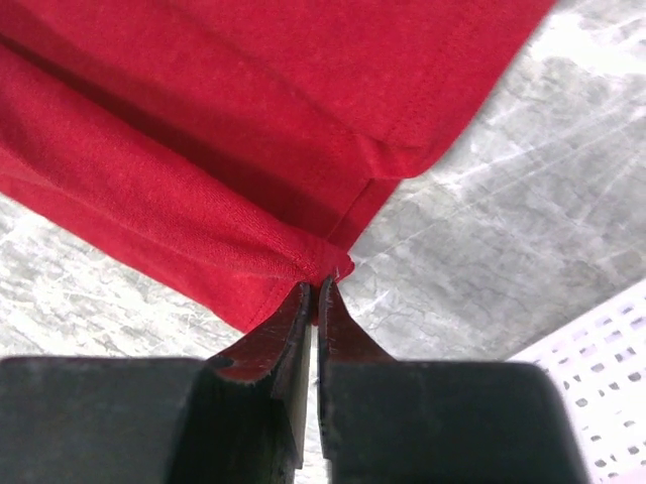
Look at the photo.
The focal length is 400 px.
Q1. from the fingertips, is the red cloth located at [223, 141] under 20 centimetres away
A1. yes

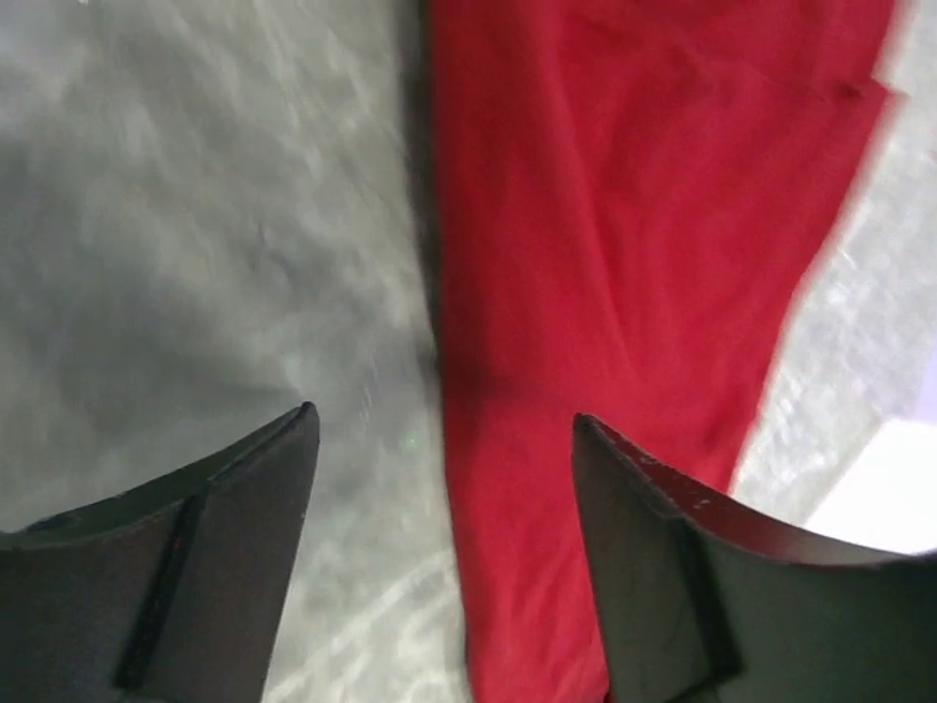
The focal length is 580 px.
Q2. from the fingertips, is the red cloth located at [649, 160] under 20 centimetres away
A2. yes

